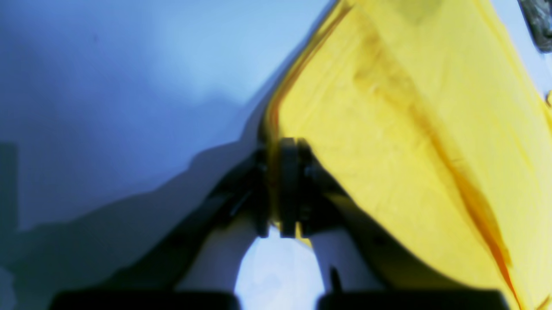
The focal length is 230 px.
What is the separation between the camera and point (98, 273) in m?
0.094

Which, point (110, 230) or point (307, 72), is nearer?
point (110, 230)

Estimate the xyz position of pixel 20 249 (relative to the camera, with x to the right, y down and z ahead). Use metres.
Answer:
(-0.096, 0.034, 0.084)

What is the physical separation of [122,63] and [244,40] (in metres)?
0.061

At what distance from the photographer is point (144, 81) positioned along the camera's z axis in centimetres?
10.5

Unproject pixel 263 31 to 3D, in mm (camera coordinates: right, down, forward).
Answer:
(-10, -73, 135)

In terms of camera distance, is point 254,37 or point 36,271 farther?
point 254,37

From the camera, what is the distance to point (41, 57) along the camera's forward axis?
0.090 meters

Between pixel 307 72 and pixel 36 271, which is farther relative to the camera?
pixel 307 72

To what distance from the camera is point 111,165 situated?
97 mm

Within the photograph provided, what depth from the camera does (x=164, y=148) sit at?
107mm

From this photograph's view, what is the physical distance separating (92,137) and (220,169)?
0.054 m

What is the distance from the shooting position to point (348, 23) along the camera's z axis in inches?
6.61

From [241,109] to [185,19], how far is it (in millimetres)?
51

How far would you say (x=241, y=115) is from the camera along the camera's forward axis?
12.6 cm

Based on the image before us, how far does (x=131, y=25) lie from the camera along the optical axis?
0.105 m

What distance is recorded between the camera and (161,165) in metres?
0.106

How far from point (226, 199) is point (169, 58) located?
7.8 cm

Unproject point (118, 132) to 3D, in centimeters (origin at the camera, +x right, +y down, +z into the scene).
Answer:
(-6.9, -1.1, 9.9)
